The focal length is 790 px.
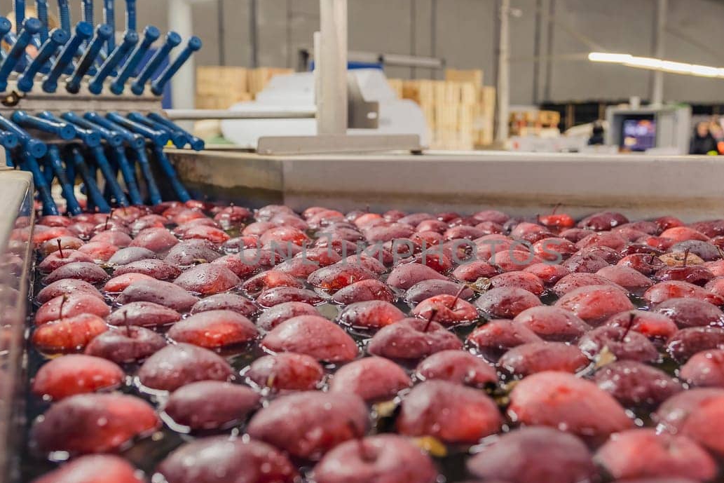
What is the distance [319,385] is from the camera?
1.34 metres

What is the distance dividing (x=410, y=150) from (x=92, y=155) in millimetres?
1729

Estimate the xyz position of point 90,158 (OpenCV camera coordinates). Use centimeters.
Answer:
(-133, -41, 395)

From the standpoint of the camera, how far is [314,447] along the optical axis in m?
1.07

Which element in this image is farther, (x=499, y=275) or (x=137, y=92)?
(x=137, y=92)

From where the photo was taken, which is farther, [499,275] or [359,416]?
[499,275]

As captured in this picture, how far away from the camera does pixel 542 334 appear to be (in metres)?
1.62

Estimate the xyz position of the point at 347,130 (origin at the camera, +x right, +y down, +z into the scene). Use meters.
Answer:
(-0.09, -0.74, 5.25)

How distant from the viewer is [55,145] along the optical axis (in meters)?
3.70

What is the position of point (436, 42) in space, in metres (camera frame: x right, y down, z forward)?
(1.65, -4.41, 17.46)

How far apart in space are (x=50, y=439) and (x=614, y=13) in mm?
24430

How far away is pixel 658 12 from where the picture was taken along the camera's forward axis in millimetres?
15462

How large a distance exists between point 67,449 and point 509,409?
64cm

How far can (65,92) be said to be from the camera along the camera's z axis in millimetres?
4117

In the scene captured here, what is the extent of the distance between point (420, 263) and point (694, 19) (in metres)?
28.4

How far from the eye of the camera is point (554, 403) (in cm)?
116

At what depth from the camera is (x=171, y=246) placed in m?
2.65

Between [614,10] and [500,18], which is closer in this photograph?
[500,18]

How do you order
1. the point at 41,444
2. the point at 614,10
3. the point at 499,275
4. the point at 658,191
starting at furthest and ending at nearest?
the point at 614,10 → the point at 658,191 → the point at 499,275 → the point at 41,444

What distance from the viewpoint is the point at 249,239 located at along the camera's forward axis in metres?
2.72

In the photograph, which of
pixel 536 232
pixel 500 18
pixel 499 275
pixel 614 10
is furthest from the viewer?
pixel 614 10

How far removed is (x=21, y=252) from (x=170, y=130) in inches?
99.7

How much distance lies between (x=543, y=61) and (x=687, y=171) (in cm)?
1849
